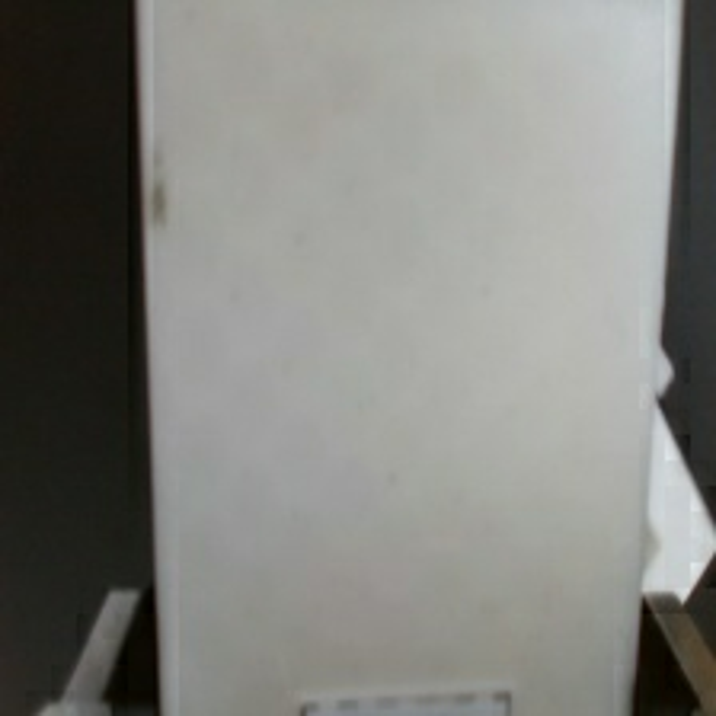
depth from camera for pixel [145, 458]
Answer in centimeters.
23.6

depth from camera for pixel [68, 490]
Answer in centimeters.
23.5

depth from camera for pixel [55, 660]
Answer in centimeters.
24.4

